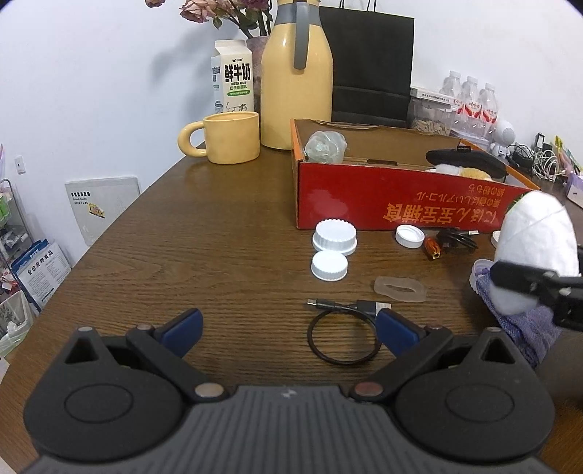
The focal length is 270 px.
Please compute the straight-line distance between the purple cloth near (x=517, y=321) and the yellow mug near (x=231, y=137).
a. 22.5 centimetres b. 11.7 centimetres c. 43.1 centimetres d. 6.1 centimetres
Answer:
c
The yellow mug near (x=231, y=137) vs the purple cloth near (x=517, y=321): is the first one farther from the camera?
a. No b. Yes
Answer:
b
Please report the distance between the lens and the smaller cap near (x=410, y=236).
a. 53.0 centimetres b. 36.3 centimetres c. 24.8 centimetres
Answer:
c
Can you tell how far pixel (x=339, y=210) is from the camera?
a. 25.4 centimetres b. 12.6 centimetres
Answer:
a
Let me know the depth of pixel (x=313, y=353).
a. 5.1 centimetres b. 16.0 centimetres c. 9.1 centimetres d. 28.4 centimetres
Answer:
b
